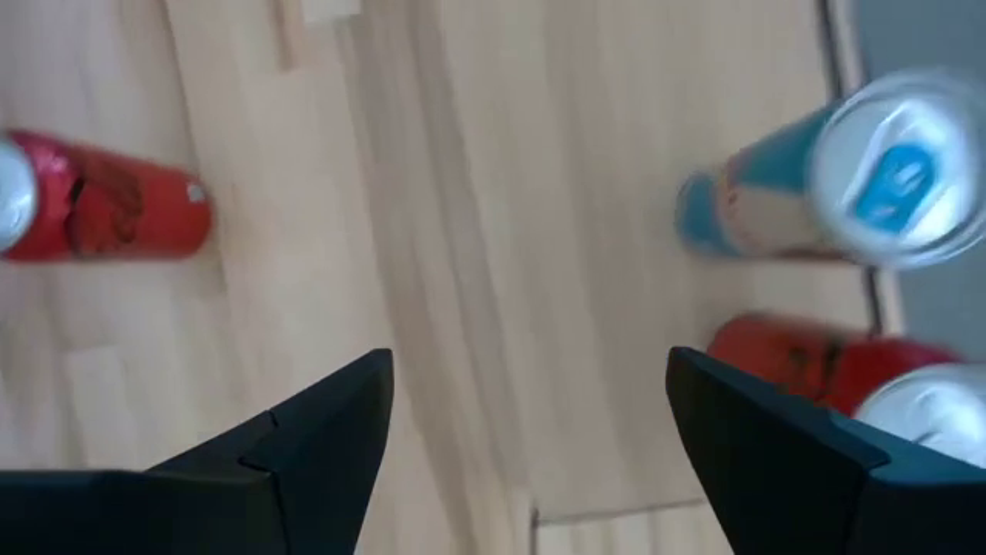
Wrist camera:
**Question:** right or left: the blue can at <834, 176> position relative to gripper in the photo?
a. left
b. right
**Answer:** b

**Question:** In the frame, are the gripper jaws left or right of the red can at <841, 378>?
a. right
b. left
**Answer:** b

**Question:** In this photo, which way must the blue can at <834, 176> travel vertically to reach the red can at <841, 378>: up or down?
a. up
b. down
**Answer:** b

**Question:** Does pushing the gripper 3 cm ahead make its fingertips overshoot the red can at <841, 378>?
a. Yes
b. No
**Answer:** b

